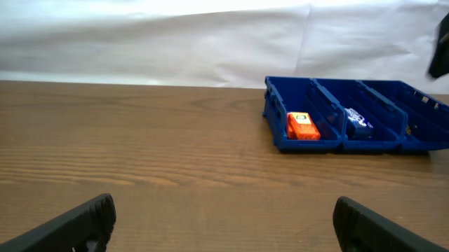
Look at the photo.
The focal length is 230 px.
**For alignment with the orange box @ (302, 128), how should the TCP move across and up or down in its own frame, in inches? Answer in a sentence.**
It's 5 in to the right and 4 in down in the gripper's frame.

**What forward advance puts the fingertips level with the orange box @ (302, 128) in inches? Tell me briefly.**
11 in.

